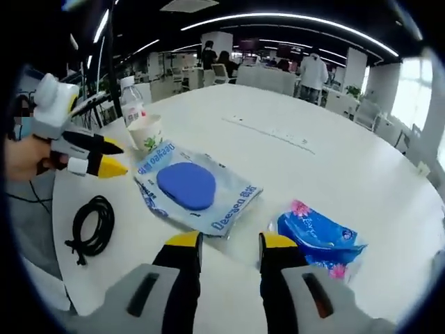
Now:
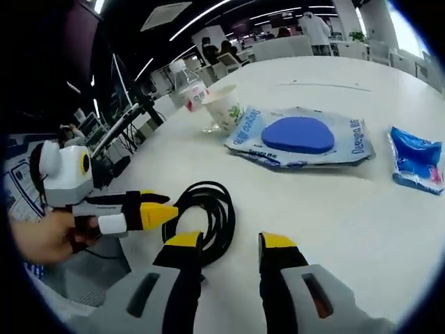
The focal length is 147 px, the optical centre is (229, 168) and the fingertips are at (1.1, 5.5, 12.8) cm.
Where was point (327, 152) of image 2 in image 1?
[194, 211]
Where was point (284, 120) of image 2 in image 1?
[186, 164]
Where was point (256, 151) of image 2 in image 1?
[145, 187]
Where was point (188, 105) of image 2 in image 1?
[124, 119]
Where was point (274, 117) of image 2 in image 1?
[180, 158]
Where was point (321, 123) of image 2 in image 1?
[213, 181]
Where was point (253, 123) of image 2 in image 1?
[162, 157]
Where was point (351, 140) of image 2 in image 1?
[225, 210]
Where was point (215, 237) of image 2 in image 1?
[97, 239]
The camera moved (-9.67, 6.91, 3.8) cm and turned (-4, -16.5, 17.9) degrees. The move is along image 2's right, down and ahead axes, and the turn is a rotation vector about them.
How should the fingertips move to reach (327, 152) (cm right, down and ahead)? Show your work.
In image 1: (194, 211)
Lens distortion: too large to triangulate
Depth ≈ 15.6 cm
Right of the camera ≈ 12.4 cm
Down from the camera ≈ -2.2 cm
From the fingertips = (right, down, depth) - fingertips = (12.4, -2.2, 15.6) - (1.1, 5.5, 12.8) = (11.3, -7.7, 2.8) cm
Between the fingers? no
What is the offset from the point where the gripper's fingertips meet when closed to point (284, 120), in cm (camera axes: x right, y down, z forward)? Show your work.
In image 1: (186, 164)
Lens distortion: too large to triangulate
Depth ≈ 21.9 cm
Right of the camera ≈ 9.0 cm
Down from the camera ≈ -8.0 cm
From the fingertips = (right, down, depth) - fingertips = (9.0, -8.0, 21.9) - (1.1, 5.5, 12.8) = (7.9, -13.5, 9.1) cm
Between the fingers? no
